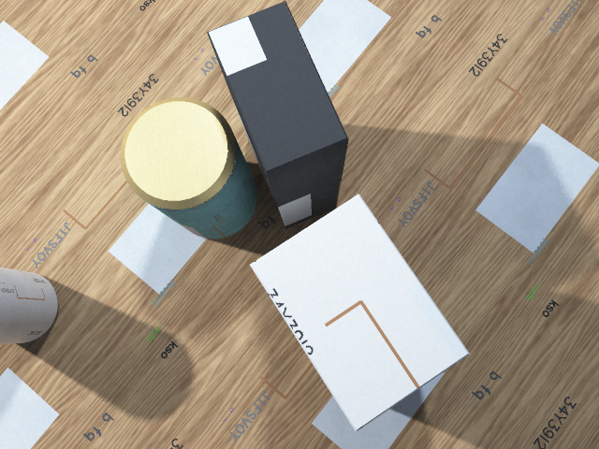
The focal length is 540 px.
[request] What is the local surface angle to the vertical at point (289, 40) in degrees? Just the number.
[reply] 90
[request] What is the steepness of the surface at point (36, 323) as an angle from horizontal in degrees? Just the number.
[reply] 90
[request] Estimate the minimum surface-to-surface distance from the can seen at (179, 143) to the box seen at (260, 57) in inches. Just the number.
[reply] 0.3
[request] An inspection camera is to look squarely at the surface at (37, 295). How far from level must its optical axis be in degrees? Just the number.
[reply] 0
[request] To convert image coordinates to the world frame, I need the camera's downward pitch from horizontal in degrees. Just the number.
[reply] 80
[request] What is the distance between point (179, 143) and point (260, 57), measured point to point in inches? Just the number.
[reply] 2.8
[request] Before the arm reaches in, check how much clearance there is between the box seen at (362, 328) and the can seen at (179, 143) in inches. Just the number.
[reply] 1.9
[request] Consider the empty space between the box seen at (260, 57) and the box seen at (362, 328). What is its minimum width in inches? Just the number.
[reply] 1.0
